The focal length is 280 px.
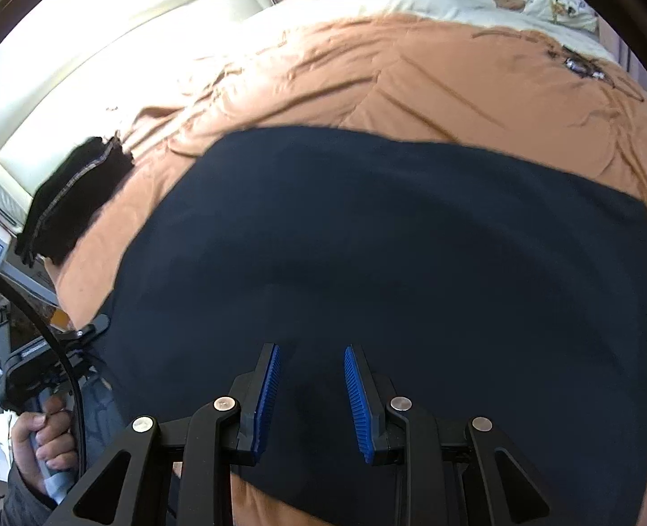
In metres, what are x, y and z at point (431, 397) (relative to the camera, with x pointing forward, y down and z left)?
(0.139, 0.074, -0.061)

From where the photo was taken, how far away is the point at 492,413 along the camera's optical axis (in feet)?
0.407

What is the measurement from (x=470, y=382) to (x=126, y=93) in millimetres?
1030

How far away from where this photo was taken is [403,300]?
17.2cm

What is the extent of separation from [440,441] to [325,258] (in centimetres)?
14.5

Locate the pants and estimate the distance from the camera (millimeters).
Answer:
(383, 257), 186 millimeters

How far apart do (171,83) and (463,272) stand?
105.6 centimetres

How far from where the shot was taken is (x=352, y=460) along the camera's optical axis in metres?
0.125

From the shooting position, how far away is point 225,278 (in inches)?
8.25

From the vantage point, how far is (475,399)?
132mm

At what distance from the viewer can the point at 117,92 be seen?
583 millimetres

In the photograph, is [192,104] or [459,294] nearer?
[459,294]

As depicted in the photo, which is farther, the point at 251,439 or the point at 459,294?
the point at 459,294

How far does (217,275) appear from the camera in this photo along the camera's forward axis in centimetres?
21.2

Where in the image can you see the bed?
[473,73]

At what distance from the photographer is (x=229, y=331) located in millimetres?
185

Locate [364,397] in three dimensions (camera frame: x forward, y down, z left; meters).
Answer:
(0.082, 0.042, -0.013)

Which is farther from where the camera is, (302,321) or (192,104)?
(192,104)
